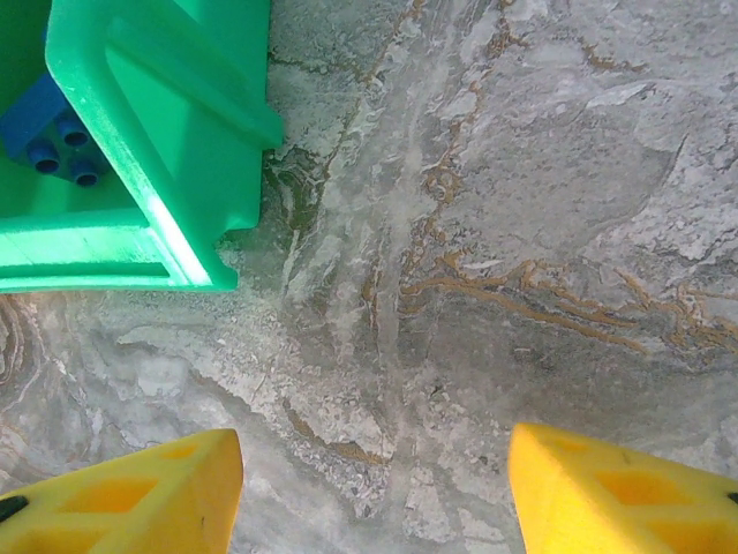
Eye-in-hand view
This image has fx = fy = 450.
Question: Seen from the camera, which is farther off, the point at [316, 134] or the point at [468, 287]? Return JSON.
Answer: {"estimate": "point at [316, 134]"}

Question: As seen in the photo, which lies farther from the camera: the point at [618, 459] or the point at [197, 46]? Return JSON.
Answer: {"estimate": "point at [197, 46]"}

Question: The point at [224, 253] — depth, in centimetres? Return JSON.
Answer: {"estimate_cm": 16.5}

